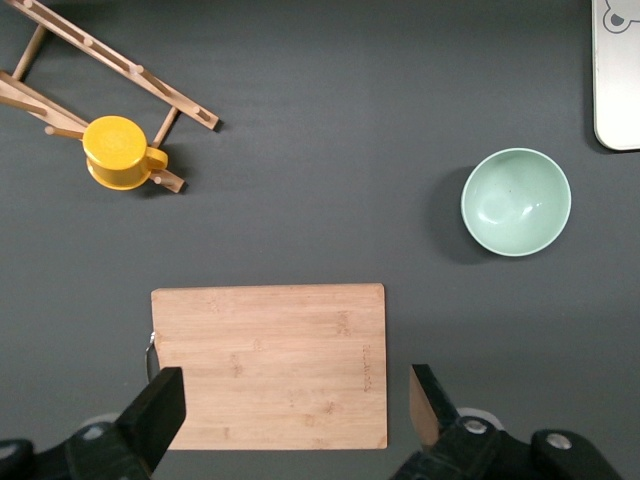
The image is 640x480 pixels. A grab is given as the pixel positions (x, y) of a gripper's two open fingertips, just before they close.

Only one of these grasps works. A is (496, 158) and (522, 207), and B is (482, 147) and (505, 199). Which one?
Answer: B

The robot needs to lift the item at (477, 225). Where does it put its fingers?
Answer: [[505, 202], [544, 148]]

